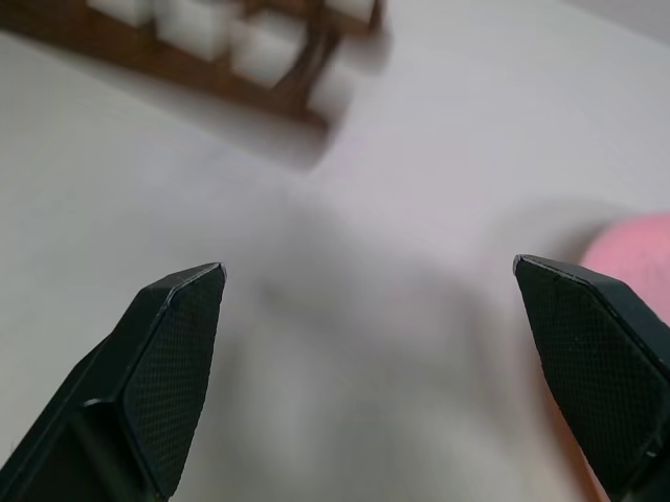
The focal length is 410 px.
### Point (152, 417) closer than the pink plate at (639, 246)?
yep

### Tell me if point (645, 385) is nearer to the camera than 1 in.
nope

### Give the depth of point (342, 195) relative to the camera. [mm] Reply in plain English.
The range from the camera to point (342, 195) is 180 mm.

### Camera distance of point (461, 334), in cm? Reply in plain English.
Looking through the camera, point (461, 334) is about 14.6 cm away.

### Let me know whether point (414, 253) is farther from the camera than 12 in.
nope

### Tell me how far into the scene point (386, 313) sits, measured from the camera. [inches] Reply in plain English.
From the viewpoint of this photo, point (386, 313) is 5.8 in away.

